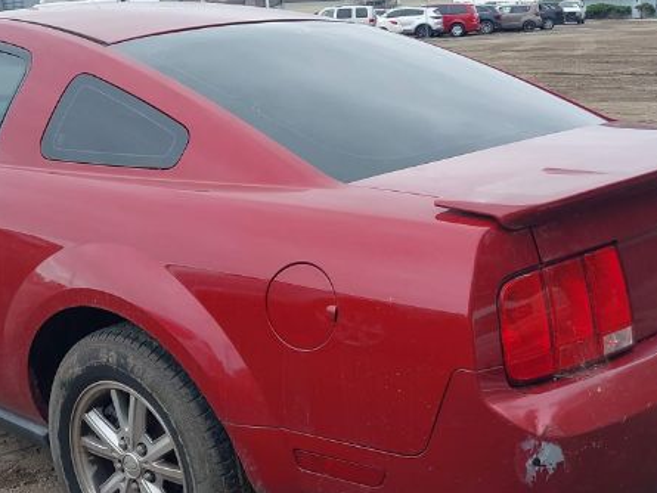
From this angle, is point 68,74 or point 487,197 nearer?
point 487,197

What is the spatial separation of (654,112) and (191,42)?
36.3ft

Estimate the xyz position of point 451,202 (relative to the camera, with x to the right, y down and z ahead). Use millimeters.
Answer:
(250, -88, 2068)

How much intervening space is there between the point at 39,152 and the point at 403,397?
56.2 inches

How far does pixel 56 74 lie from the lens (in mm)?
2925

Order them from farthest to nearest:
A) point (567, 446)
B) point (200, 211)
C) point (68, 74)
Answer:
point (68, 74), point (200, 211), point (567, 446)

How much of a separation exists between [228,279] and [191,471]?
1.72ft

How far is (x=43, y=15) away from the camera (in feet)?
11.0

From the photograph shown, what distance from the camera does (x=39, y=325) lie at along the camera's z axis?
2734 millimetres

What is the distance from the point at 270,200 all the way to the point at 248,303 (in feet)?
0.86

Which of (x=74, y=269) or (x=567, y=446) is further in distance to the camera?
(x=74, y=269)

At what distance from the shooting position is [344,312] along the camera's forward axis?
2.10m

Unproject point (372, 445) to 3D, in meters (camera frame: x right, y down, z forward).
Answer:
(0.09, 0.43, 2.11)

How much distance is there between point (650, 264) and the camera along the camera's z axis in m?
2.25

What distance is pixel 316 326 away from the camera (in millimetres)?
2139

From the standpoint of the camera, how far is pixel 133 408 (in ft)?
8.50

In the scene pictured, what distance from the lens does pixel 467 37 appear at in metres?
45.1

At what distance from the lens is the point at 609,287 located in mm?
2142

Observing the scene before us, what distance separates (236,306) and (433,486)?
60cm

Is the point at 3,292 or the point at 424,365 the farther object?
the point at 3,292

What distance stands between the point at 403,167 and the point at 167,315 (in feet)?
2.24

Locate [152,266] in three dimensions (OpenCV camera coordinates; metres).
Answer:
(-0.44, 0.05, 2.44)

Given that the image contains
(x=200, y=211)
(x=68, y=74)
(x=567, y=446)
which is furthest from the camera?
(x=68, y=74)
